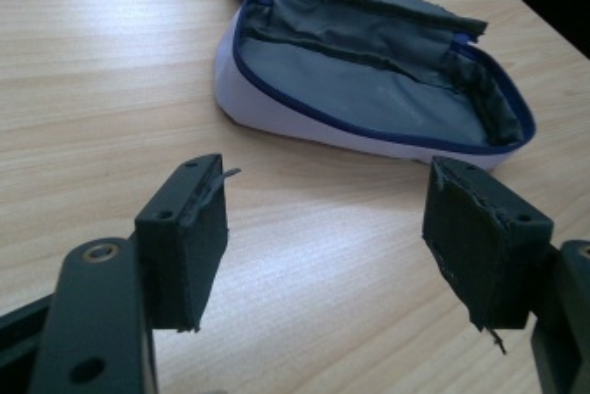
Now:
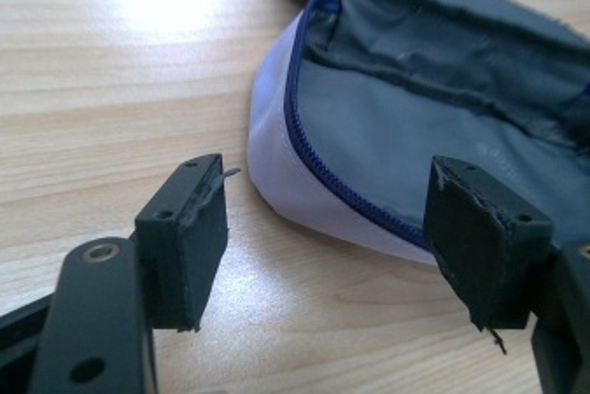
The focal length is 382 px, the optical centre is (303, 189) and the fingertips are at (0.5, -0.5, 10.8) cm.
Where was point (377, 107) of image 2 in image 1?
[304, 66]
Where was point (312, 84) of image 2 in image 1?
[257, 53]
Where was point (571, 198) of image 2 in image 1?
[449, 119]
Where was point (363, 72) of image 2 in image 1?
[292, 43]
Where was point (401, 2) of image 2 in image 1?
out of view
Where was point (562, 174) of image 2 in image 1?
[441, 104]
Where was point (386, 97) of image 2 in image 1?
[310, 59]
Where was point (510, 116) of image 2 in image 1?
[400, 68]
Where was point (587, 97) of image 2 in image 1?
[453, 51]
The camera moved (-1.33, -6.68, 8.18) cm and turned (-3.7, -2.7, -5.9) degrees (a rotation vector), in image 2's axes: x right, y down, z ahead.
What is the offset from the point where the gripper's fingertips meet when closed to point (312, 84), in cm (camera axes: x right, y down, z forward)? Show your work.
In image 1: (257, 53)
Lens distortion: small
Without the rotation = (257, 53) rotated by (3.7, 2.7, 5.9) degrees = (290, 22)
Shift in y = 22 - 84 = -62 px
Pixels from centre = 22 - 189 = -167 px
Depth = (focal length × move down - pixels from centre × move ahead) / shift = (382 × (-6.68) - (-167) × 8.18) / (-62) = (-2551.76 - (-1366.06)) / (-62) = -1185.7 / (-62) = 19.1 cm
Right of the camera = (x - centre x) × depth / focal length = (312 - 303) × 19.1 / 382 = 0.5 cm
Down from the camera = (y - centre y) × depth / focal length = (84 - 189) × 19.1 / 382 = -5.3 cm
From the fingertips = (right, down, depth) - fingertips = (0.5, -5.3, 19.1) - (0.5, -0.5, 10.8) = (0.0, -4.8, 8.3) cm
Between the fingers? no
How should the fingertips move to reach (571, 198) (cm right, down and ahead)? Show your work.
In image 1: (449, 119)
Lens distortion: small
Without the rotation = (449, 119) rotated by (3.7, 2.7, 5.9) degrees = (480, 108)
Shift in x = 480 - 571 = -91 px
Pixels from centre = 480 - 303 = 177 px
Depth = (focal length × move right - pixels from centre × move ahead) / shift = (382 × (-1.33) - 177 × 8.18) / (-91) = (-508.06 - 1447.86) / (-91) = -1955.92 / (-91) = 21.5 cm
Right of the camera ≈ 15.3 cm
Down from the camera ≈ 0.5 cm
From the fingertips = (right, down, depth) - fingertips = (15.3, 0.5, 21.5) - (0.5, -0.5, 10.8) = (14.8, 1.0, 10.7) cm
Between the fingers? no
